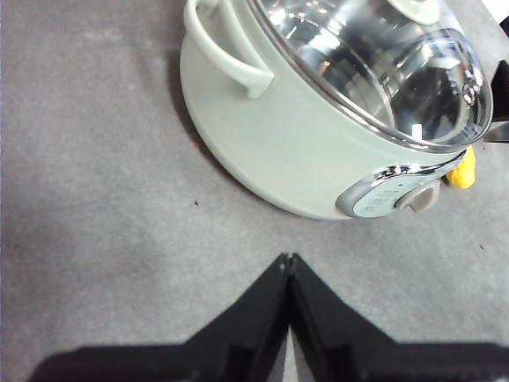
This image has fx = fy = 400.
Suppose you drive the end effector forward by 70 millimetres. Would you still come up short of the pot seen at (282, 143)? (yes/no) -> yes
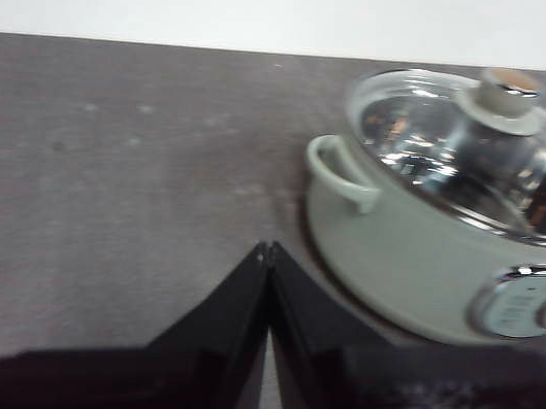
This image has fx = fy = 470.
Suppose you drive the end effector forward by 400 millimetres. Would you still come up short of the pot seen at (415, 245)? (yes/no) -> no
